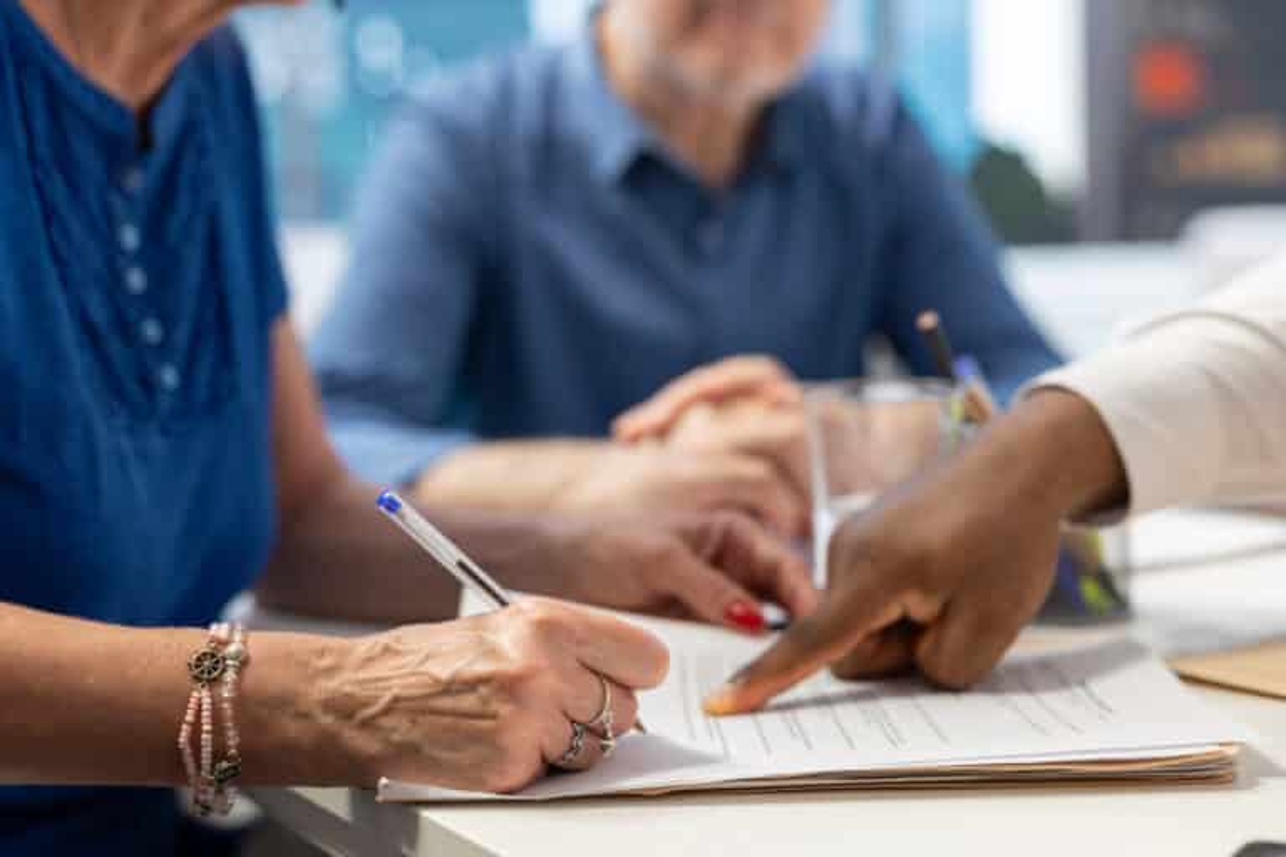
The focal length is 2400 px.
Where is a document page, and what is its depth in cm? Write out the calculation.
Pixel: (891, 722)
Opposite edges: (382, 789), (1239, 728)
Size in the image = √((1239 − 382)² + (789 − 728)²) = 859 px
Physical size ≈ 28.1 cm
Depth = focal length × physical size ÷ size in the image = 2400 × 28.1 ÷ 859 = 78.5 cm
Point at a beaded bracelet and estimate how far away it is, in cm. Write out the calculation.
Pixel: (201, 707)
Opposite edges: (206, 814), (221, 623)
Size in the image = √((221 − 206)² + (814 − 623)²) = 192 px
Physical size ≈ 6.0 cm
Depth = focal length × physical size ÷ size in the image = 2400 × 6.0 ÷ 192 = 75.0 cm
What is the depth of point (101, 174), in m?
0.95
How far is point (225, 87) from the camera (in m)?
1.07
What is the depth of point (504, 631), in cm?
75.5
